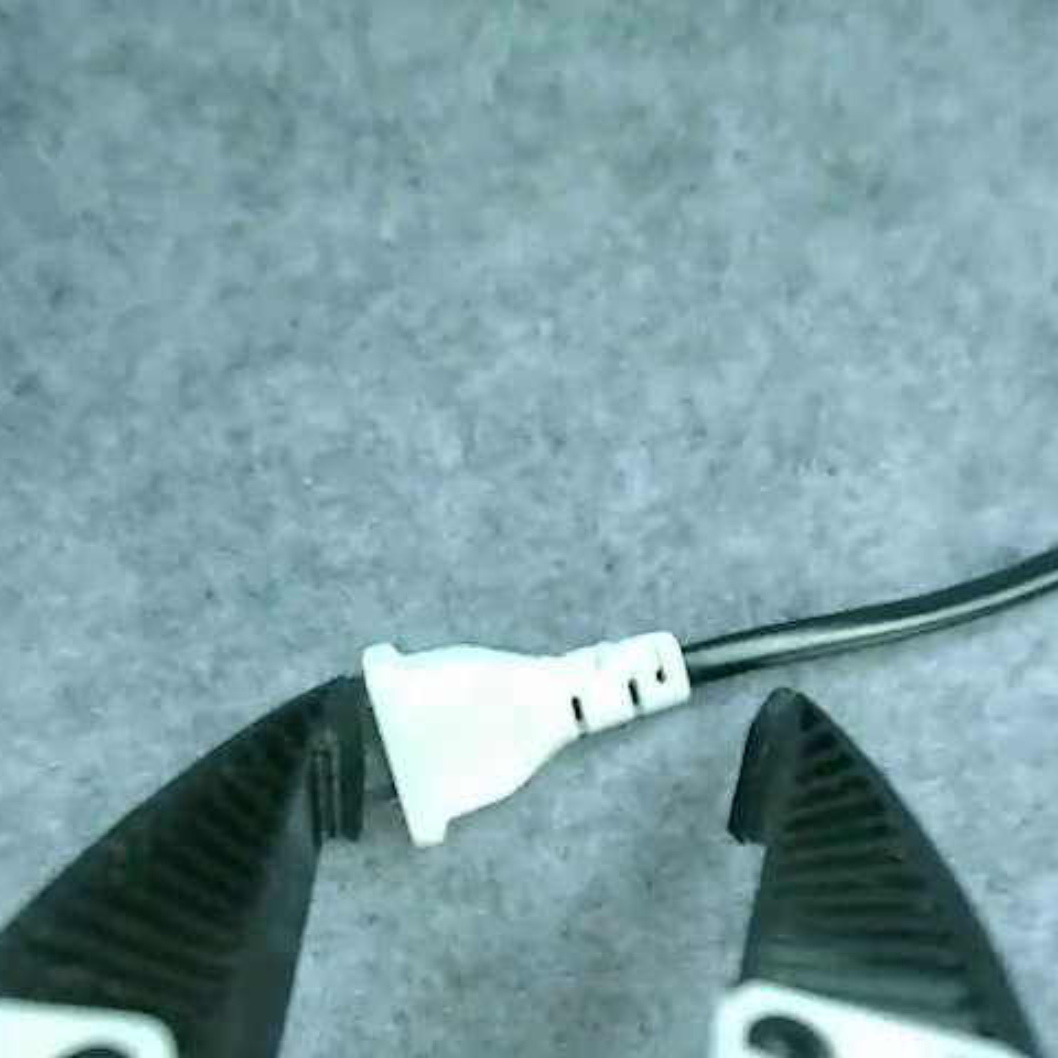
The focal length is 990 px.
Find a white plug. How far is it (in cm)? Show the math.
Pixel: (474, 717)
Edge pixels: (386, 750), (683, 665)
Span in the image = sqrt((683 - 386)**2 + (750 - 665)**2) = 309 px
Actual span ~ 4.0 cm
Depth = focal length * actual span / span in the image = 990 * 4.0 / 309 = 12.8 cm
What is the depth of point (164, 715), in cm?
13.1
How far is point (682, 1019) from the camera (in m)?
0.141
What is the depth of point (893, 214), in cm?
12.3
